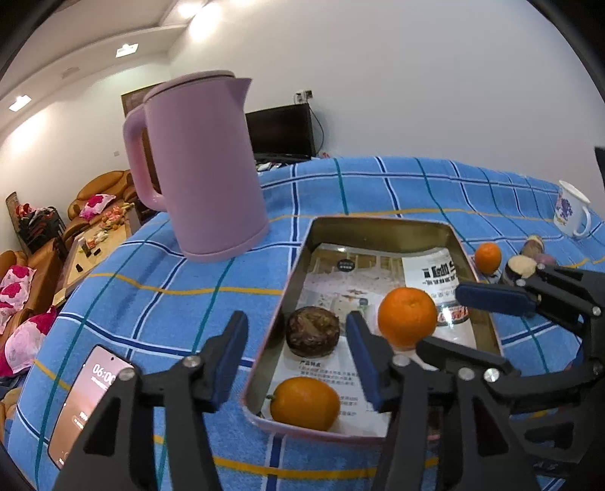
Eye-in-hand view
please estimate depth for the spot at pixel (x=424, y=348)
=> 10 cm.
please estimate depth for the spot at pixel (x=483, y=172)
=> 33 cm.
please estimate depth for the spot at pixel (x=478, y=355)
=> 7 cm.
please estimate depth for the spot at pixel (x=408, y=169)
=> 35 cm.
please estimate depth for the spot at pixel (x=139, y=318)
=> 20 cm.
